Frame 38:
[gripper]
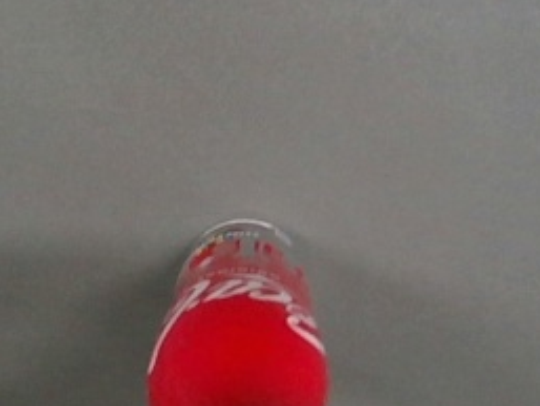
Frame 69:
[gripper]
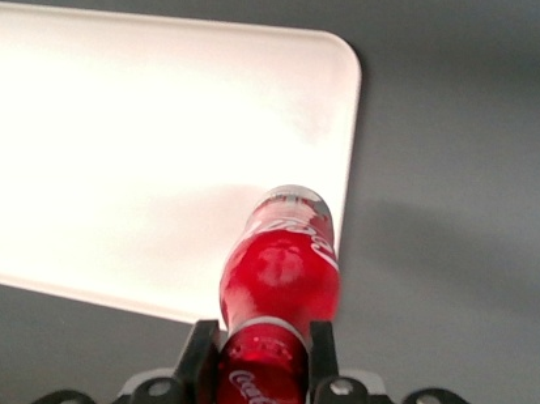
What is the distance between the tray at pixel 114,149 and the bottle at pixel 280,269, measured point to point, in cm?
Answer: 31.2
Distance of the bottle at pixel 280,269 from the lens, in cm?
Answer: 18.7
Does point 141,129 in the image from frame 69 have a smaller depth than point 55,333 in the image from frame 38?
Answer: no
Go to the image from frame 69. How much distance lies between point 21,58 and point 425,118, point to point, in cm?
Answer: 36.2
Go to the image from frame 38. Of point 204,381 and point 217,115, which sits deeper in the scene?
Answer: point 217,115
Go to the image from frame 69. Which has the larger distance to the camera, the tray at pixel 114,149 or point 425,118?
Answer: tray at pixel 114,149
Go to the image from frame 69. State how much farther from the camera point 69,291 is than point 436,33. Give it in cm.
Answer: 10.7
